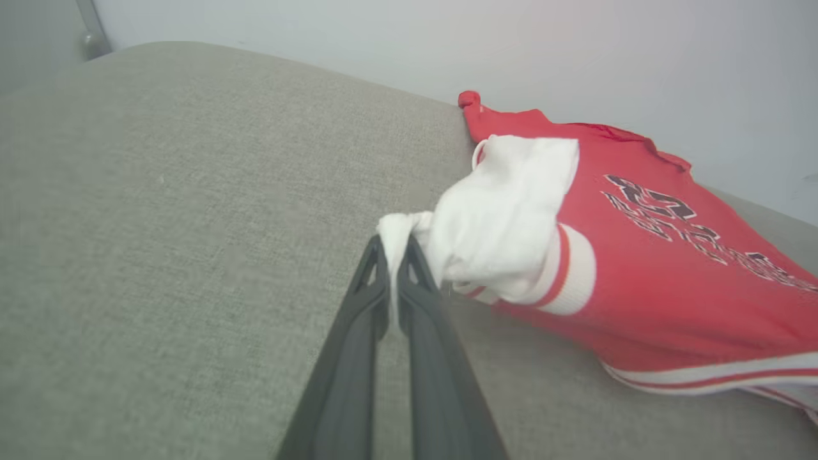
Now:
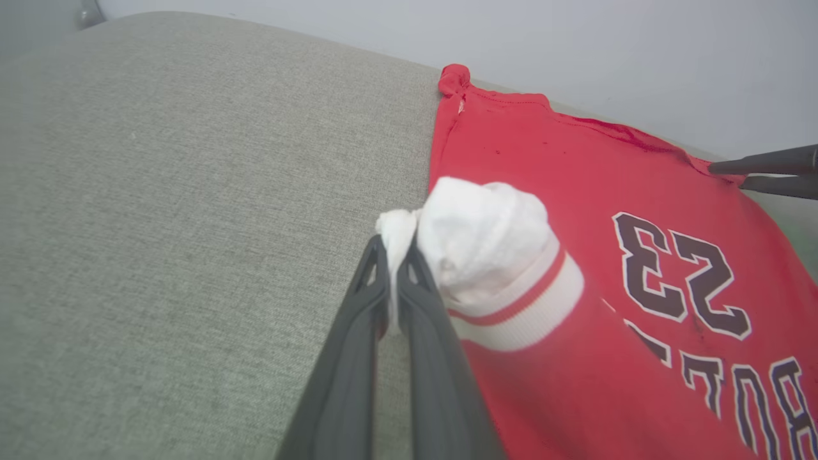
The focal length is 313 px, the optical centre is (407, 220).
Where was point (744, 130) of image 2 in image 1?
[736, 161]
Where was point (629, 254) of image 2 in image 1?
moved
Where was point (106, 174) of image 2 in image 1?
[136, 222]
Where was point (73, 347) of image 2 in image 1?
[113, 425]
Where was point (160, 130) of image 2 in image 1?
[189, 173]
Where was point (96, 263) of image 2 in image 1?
[133, 326]
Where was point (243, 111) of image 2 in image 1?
[272, 152]
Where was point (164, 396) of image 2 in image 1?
out of view
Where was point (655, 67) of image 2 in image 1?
[652, 103]
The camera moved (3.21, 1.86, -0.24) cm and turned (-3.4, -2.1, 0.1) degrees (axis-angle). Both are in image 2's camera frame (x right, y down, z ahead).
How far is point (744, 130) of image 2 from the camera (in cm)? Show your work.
Match in image 1: (736, 161)
Lens distortion: too large to triangulate
Depth by eye ~ 53.8 cm
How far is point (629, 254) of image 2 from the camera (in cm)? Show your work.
Match in image 1: it moved, so can't triangulate
Depth by eye ~ 21.2 cm
